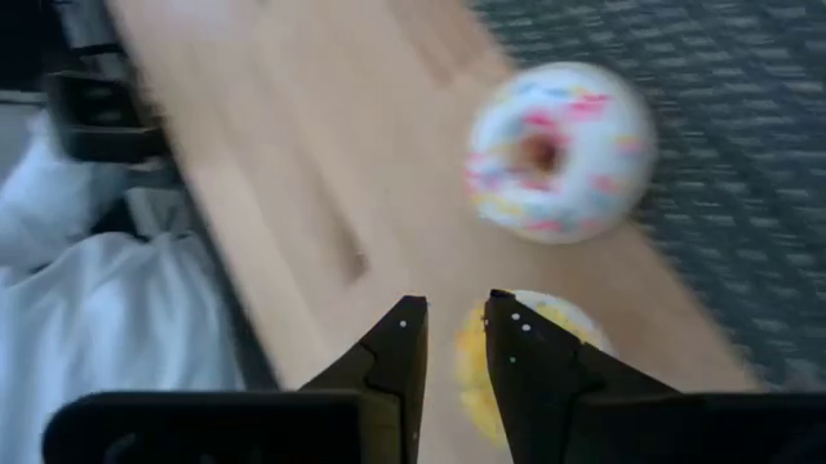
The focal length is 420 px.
**Question:** Could you work out the distance between the yellow-iced donut located at (555,308) and the white sprinkled donut located at (563,137)? Give it in cm.
**Answer:** Around 4.8 centimetres

**Question:** please estimate depth for the yellow-iced donut located at (555,308)
Give it in cm.
**Answer:** Around 11.8 centimetres

**Question:** Can you estimate how wide the white sprinkled donut located at (563,137) actually is? Give it in cm.
**Answer:** Around 5.0 centimetres

